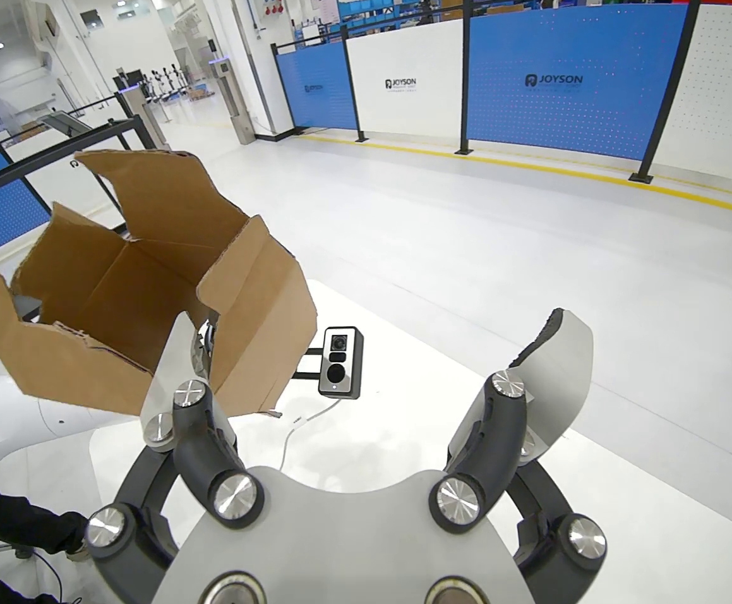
> How far into the scene is pixel (416, 131), counting from the camera? Tell me briefly.
Around 2.99 m.
> What's the camera depth reading for pixel (664, 283)? Tell me briefly.
Looks like 1.36 m.
> Is pixel (482, 256) nearer the camera than pixel (108, 43) is?
yes
> Depth estimate for pixel (77, 55), please. Tell me briefly.
Estimated at 3.47 m.
> How far off is pixel (360, 216) from whoever took this picture? Answer in a sentence.
That's 2.21 m.
> How far does the camera sit from pixel (379, 86)? Tell me briefly.
About 2.94 m from the camera.
